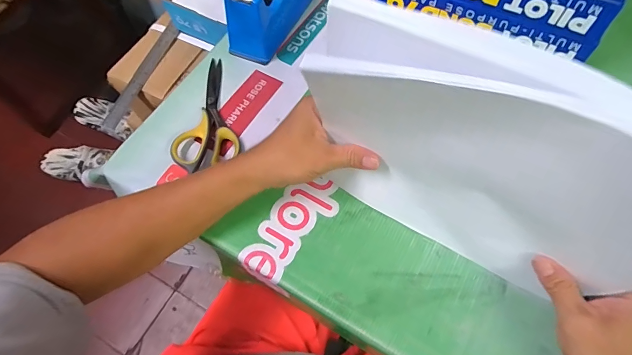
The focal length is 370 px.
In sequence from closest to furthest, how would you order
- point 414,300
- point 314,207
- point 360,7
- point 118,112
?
point 360,7 → point 414,300 → point 314,207 → point 118,112

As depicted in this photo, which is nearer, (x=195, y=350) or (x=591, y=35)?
(x=591, y=35)

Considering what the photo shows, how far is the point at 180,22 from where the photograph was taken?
2.252ft

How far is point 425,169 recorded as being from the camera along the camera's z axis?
347mm

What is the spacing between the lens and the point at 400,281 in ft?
1.20

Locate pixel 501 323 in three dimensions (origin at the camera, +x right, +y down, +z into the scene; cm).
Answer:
(17.3, 13.6, 34.5)

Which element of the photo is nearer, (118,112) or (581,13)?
(581,13)

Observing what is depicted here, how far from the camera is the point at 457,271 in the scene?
1.209ft

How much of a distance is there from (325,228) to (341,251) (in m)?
0.03

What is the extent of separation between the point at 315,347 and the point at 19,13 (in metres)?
1.50

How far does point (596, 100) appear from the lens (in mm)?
194

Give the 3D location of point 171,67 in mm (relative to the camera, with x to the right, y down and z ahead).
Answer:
(-284, -216, 729)

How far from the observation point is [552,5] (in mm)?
416

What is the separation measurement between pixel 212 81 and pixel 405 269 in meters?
0.32

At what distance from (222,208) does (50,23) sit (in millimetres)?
1445

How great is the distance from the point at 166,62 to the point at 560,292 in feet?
2.34

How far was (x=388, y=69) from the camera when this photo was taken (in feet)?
0.70

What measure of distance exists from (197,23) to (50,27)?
1043mm

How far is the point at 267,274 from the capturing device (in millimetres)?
370

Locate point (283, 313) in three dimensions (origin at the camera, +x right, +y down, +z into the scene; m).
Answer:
(-0.047, 0.200, 0.545)

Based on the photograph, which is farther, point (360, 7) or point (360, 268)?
point (360, 268)

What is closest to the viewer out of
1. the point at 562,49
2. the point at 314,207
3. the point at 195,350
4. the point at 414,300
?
the point at 414,300

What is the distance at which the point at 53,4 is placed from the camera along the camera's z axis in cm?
132.6
